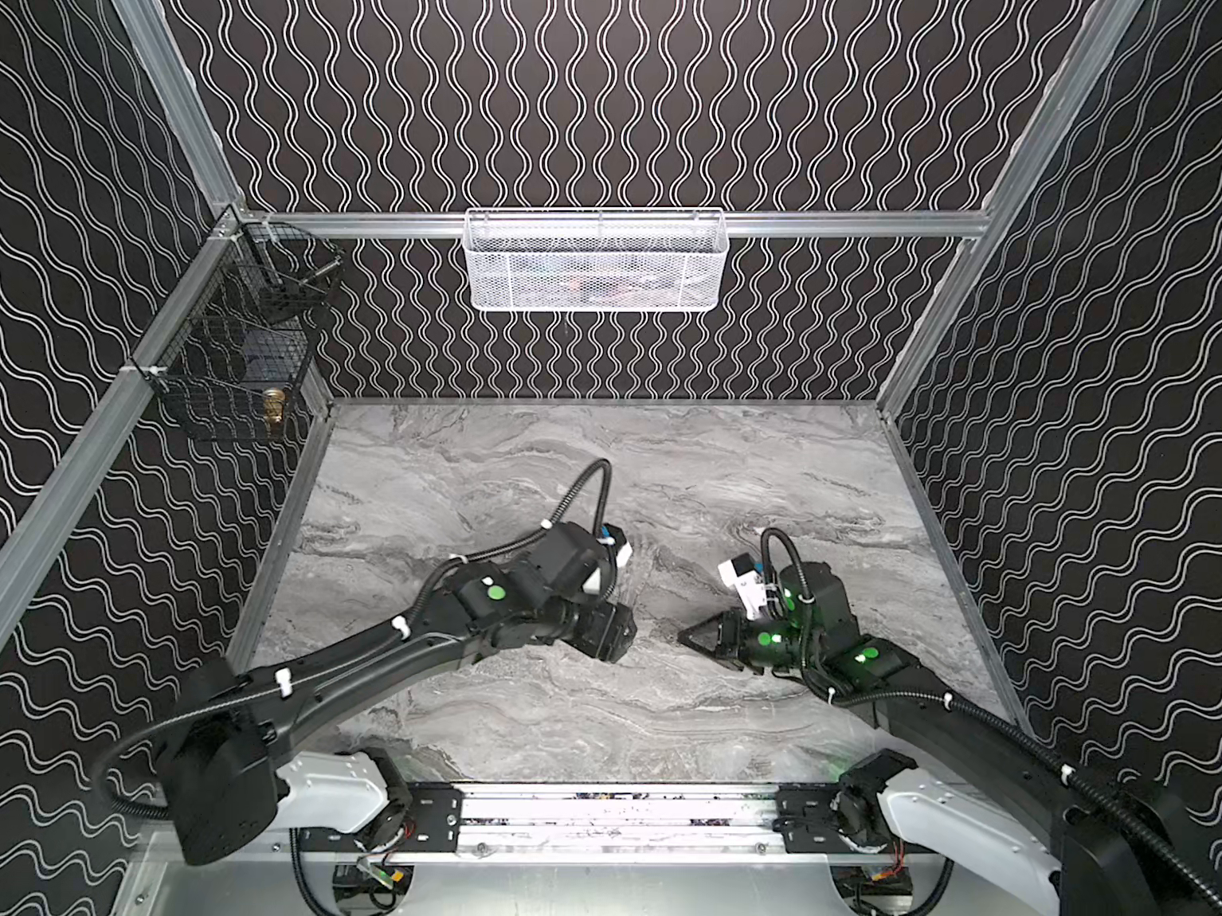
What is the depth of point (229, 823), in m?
0.418
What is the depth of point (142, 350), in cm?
73.1
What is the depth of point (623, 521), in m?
1.048
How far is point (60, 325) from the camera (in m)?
0.622
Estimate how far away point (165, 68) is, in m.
0.760
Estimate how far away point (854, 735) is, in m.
0.830
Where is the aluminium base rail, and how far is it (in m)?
(497, 822), 0.769 m
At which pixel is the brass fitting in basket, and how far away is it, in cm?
(273, 397), 82.4 cm
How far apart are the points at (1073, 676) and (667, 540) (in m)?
0.569
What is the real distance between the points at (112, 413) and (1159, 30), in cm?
127.5
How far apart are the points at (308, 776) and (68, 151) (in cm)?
68.8
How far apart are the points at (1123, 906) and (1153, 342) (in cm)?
59.0
